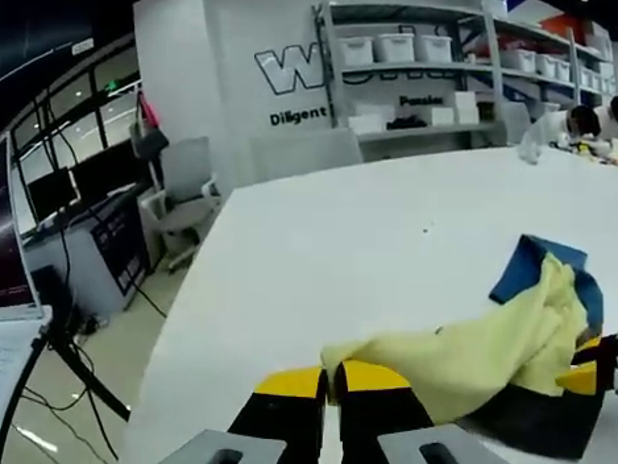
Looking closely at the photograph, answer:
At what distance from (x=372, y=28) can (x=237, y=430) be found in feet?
9.845

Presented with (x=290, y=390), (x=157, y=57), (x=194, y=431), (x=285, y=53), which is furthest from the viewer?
(x=285, y=53)

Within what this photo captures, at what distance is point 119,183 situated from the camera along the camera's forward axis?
259.3 centimetres

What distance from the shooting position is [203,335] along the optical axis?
36.5cm

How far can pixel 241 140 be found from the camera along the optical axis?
8.212 feet

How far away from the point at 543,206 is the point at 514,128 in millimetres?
1943

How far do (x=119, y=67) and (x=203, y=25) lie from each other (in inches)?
58.56

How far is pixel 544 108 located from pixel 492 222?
9.020ft

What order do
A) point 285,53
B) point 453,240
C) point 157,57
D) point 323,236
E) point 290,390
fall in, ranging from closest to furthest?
point 290,390 → point 453,240 → point 323,236 → point 157,57 → point 285,53

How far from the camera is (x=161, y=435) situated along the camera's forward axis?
8.53 inches

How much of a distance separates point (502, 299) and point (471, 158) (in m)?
0.806

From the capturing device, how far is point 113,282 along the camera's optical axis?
158.0cm

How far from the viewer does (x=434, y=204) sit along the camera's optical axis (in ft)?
1.996

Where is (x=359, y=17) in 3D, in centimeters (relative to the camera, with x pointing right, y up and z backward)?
(42.2, 194.7, -195.9)

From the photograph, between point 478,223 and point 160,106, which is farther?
point 160,106

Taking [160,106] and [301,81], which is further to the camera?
[301,81]

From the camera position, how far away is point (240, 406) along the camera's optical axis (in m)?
0.253

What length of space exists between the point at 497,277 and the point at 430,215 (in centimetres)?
24.0

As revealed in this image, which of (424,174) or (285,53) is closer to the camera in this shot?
(424,174)

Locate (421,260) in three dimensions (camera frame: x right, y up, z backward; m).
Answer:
(0.183, -0.046, -0.430)

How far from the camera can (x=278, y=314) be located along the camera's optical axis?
0.383 m

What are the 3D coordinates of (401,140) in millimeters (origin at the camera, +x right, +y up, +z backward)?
(889, 898, -2519)

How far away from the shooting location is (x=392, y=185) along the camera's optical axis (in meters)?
0.773
